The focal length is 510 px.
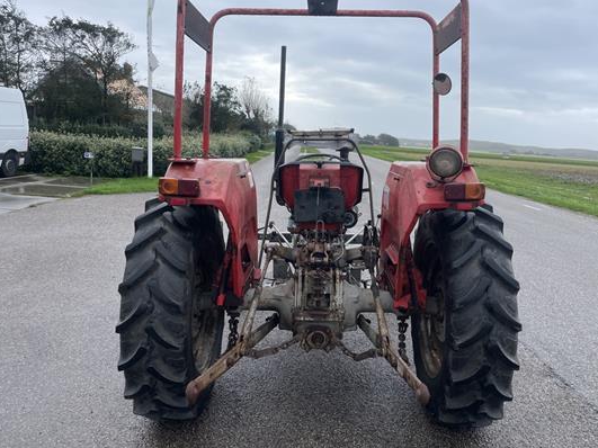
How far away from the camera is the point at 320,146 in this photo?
13.9ft

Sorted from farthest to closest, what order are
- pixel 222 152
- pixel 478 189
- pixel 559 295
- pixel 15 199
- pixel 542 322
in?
pixel 222 152 → pixel 15 199 → pixel 559 295 → pixel 542 322 → pixel 478 189

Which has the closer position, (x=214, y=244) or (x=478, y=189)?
(x=478, y=189)

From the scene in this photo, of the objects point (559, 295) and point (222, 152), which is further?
point (222, 152)

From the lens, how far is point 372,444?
2.69 meters

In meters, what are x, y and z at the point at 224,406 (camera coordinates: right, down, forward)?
(-0.44, 1.08, 3.02)

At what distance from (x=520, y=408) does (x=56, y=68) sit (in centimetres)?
2811

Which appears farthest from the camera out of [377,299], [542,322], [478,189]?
[542,322]

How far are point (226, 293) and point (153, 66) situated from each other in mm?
13757

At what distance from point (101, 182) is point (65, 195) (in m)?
3.11

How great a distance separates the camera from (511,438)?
277 centimetres

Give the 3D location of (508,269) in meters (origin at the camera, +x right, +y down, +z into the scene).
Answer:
(1.07, 0.23, 2.57)

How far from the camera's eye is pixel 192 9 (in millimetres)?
2933

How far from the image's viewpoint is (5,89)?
1429 centimetres

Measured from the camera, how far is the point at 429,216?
120 inches

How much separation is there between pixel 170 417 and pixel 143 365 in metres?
0.32

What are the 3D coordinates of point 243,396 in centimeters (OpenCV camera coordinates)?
(-34, 106, 314)

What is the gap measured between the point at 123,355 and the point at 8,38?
29.2 m

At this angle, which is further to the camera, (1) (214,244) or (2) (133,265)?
(1) (214,244)

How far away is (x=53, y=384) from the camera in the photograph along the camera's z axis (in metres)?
3.32

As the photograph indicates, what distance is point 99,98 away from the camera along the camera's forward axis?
2653cm

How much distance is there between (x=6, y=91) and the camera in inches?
565

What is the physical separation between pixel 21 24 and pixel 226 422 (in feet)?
97.9
